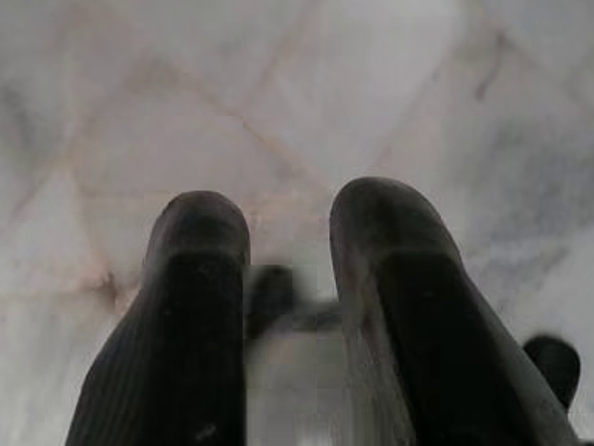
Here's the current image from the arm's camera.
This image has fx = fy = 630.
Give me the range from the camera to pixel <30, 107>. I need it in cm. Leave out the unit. 61.9
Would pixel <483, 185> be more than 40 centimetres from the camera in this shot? yes
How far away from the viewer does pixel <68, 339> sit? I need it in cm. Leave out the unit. 63.2
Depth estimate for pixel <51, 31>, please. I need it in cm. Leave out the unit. 61.9
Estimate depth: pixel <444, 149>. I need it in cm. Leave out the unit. 67.1
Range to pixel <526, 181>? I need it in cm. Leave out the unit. 68.5
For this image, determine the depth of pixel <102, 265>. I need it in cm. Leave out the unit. 63.2
